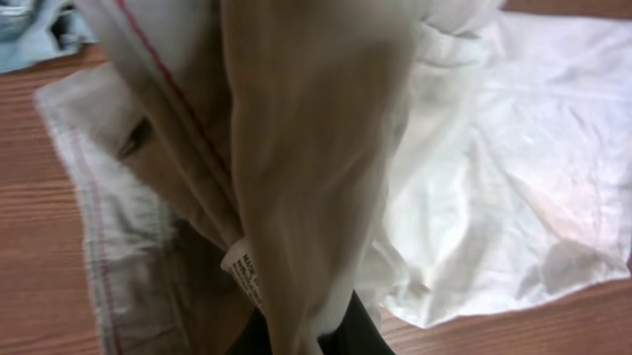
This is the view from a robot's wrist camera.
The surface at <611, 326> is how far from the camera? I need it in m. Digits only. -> 0.370
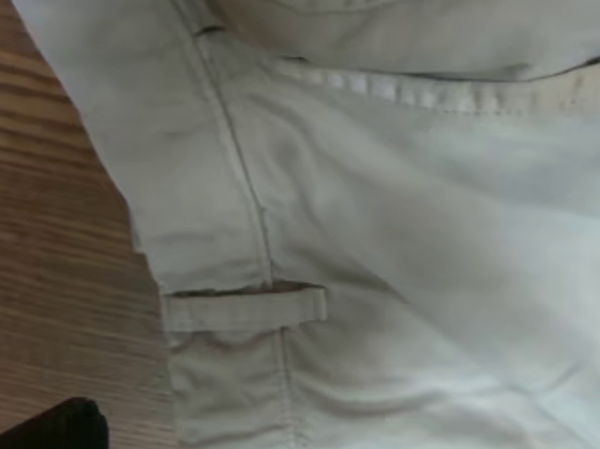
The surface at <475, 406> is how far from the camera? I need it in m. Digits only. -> 0.236
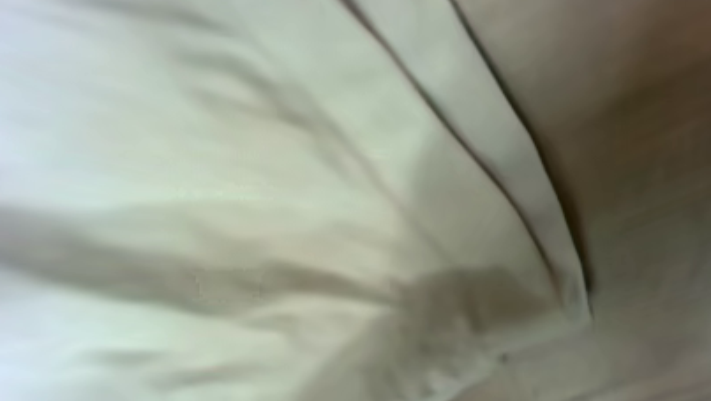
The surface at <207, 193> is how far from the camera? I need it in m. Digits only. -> 0.216
